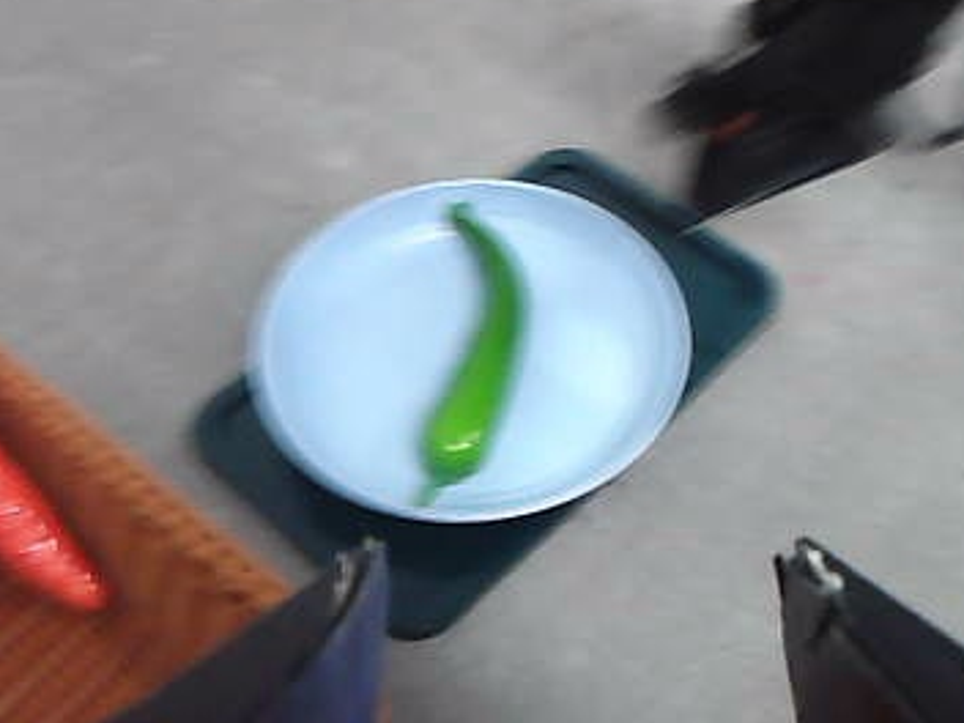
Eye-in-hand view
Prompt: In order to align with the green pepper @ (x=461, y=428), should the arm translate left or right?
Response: Left for the green pepper @ (x=461, y=428).

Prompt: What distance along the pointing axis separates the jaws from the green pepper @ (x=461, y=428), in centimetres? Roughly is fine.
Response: Close to 40 cm.

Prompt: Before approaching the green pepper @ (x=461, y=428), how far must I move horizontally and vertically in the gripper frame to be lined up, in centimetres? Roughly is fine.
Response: Move the gripper 6 cm to the left and 16 cm down.

